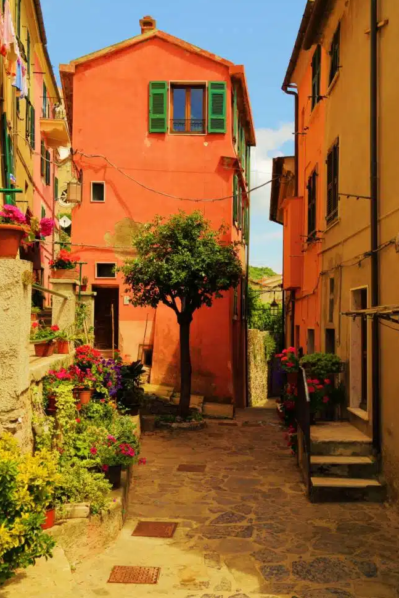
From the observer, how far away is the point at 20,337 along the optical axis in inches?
205

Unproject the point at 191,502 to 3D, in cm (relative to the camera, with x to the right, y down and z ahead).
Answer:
(-12, 292, 869)

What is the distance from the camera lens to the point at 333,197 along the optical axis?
39.2 ft

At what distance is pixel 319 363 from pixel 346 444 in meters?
1.94

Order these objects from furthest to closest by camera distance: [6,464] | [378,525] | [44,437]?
[378,525], [44,437], [6,464]

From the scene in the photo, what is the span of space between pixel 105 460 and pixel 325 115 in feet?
29.2

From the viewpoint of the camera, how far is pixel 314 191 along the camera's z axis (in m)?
14.1

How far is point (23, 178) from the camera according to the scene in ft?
50.9

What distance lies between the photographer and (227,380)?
1838cm

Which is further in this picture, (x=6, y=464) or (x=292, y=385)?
(x=292, y=385)

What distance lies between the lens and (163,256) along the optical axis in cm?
1442

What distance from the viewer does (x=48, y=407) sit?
7.21 metres

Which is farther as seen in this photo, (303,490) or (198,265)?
(198,265)

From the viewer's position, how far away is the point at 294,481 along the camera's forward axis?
32.0 feet

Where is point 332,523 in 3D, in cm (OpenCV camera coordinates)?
(167, 283, 765)

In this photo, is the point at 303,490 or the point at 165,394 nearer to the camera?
the point at 303,490

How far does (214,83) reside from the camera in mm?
18611

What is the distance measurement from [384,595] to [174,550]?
7.59 ft

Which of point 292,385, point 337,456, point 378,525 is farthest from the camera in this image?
point 292,385

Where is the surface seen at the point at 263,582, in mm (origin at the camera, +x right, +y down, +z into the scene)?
(630, 2785, 5983)

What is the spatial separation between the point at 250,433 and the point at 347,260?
5.91m

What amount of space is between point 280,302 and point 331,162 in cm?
2468

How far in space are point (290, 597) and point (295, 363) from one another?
6.13 m
